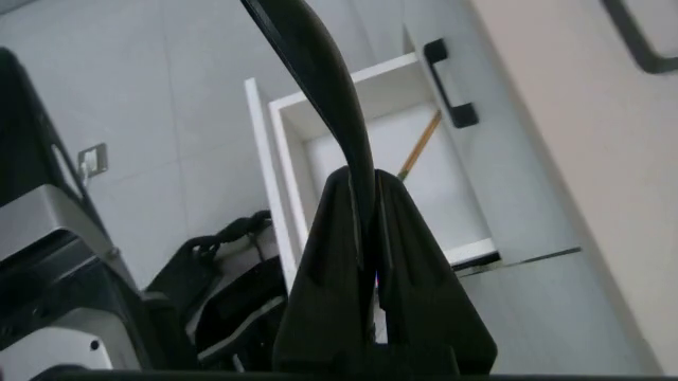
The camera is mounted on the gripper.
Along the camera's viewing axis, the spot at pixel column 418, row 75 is 57.8 cm out.
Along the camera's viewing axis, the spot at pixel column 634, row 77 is 21.4 cm out.
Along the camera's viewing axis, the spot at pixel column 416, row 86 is 60.5 cm out.
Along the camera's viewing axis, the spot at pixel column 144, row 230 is 120.2 cm out.
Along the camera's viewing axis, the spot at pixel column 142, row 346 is 28.6 cm out.
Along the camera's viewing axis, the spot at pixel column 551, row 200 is 22.8 cm out.
